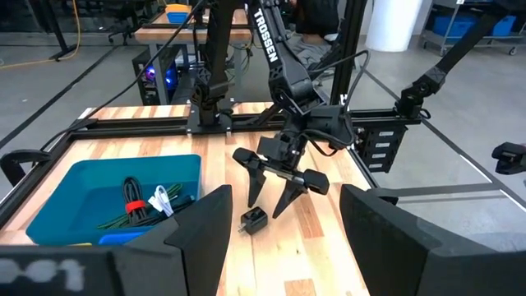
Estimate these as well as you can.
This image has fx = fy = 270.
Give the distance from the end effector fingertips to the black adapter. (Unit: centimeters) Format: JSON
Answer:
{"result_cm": 38}
